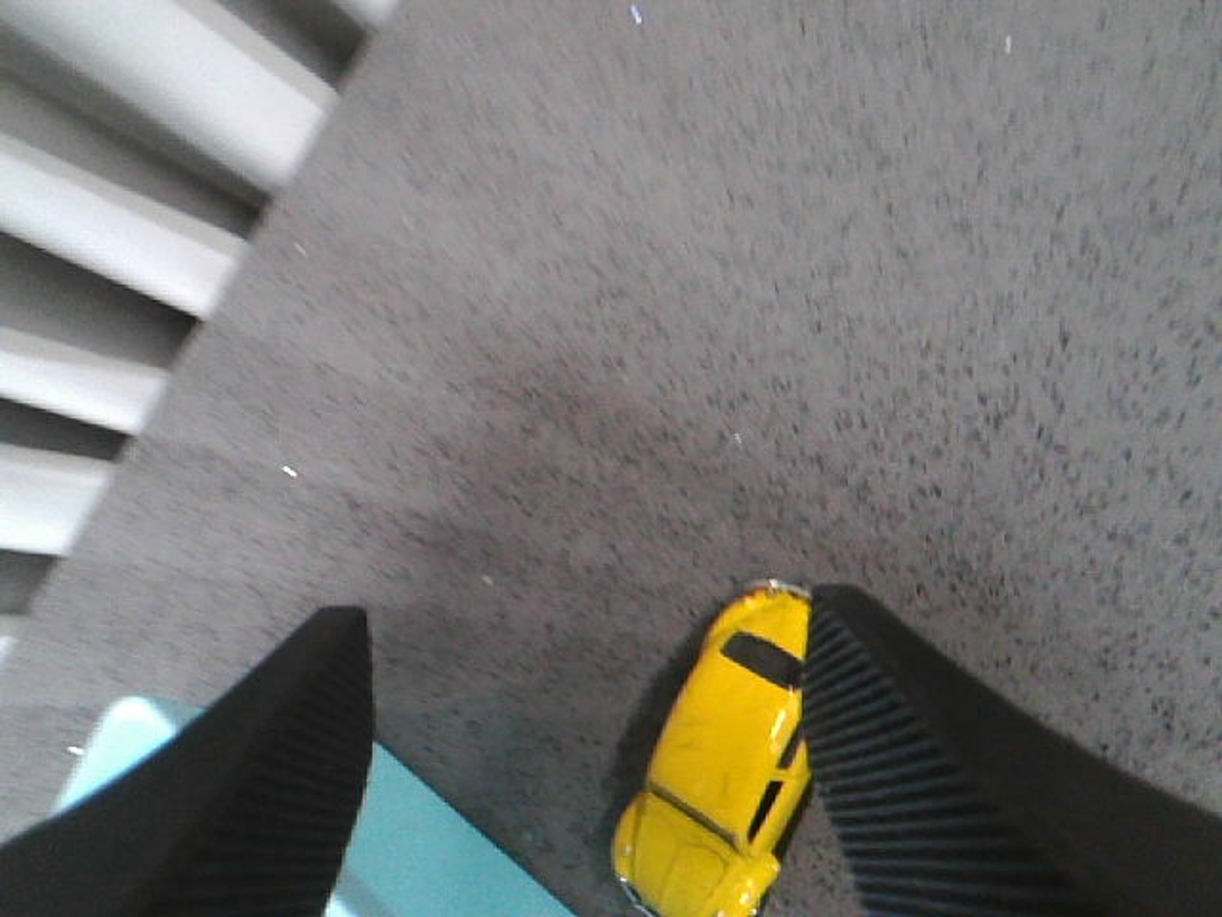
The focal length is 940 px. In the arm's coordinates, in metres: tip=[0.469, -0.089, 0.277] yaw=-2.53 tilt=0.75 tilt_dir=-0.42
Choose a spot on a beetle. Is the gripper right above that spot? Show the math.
Beetle: at (728, 772)
Where the gripper would land: (875, 693)
Offset right in the image: about -0.037 m
Offset up in the image: about -0.024 m
Image right, in the arm's axes = (cos(yaw), sin(yaw)) = (cos(-2.53), sin(-2.53)) = (-0.819, -0.574)
Image up, in the arm's axes = (-sin(yaw), cos(yaw)) = (0.574, -0.819)
Move = offset right * image right + offset up * image up = -0.037 * (-0.819, -0.574) + (-0.024) * (0.574, -0.819) = (0.017, 0.041) m
Target = tip + move = (0.469, -0.089) + (0.017, 0.041) = (0.486, -0.048) m
Length of the move = sqrt(0.017^2 + 0.041^2) = 0.044 m
Lined up (within 0.02 m)? 0.044 >= 0.02, so no
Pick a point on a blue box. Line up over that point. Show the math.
Blue box: at (451, 860)
Where the gripper would land: (875, 693)
Offset right in the image: about -0.135 m
Offset up in the image: about -0.057 m
Image right, in the arm's axes = (cos(yaw), sin(yaw)) = (cos(-2.53), sin(-2.53)) = (-0.819, -0.574)
Image up, in the arm's axes = (-sin(yaw), cos(yaw)) = (0.574, -0.819)
Move = offset right * image right + offset up * image up = -0.135 * (-0.819, -0.574) + (-0.057) * (0.574, -0.819) = (0.078, 0.124) m
Target = tip + move = (0.469, -0.089) + (0.078, 0.124) = (0.547, 0.035) m
Length of the move = sqrt(0.078^2 + 0.124^2) = 0.146 m
Lined up before moving (within 0.02 m)? 0.146 >= 0.02, so no
